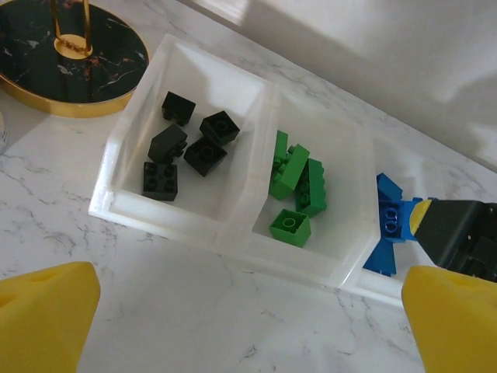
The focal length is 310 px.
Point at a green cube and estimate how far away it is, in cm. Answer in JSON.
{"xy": [290, 228], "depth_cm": 32.0}
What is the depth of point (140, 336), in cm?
24.3
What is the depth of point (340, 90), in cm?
52.0
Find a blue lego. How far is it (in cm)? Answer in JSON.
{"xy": [380, 262], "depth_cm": 33.6}
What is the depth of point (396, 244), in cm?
40.7
